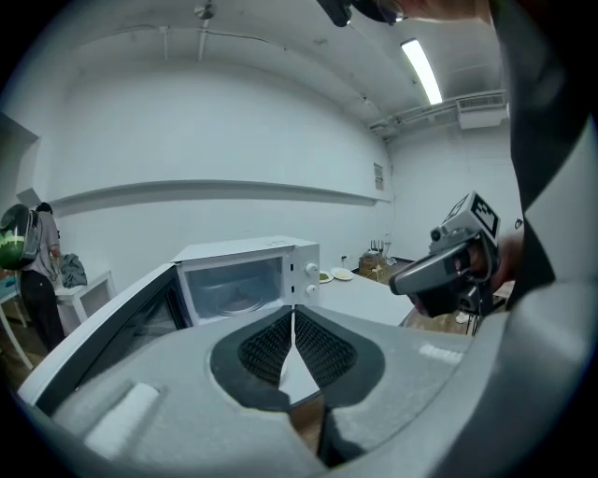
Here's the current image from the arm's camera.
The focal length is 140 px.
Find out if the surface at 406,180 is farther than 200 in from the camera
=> No.
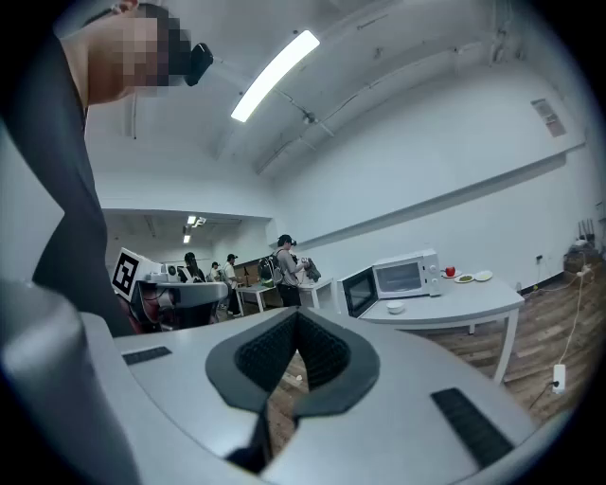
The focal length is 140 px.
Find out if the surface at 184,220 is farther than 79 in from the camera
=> Yes.
